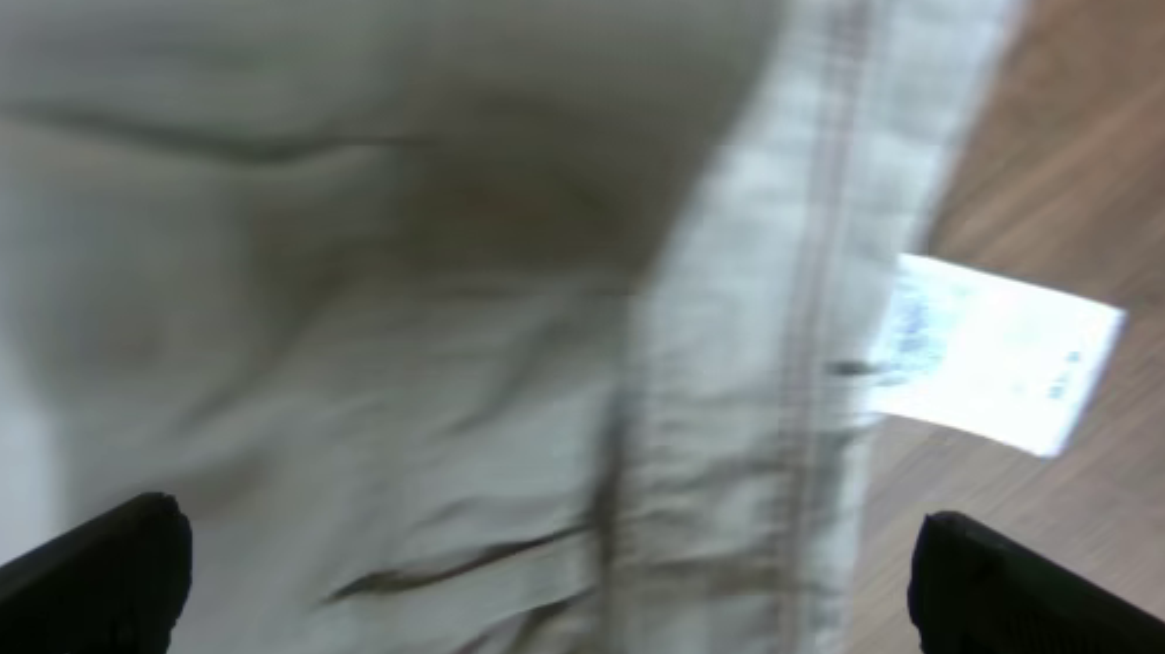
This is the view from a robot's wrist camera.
Operator: Determine whether the white label is narrower than 3 inches. (yes/no)
Robot: Yes.
Operator: How far into the scene is the white label, counting from the camera? Round it. Tell me briefly.
Robot: 8 inches from the camera.
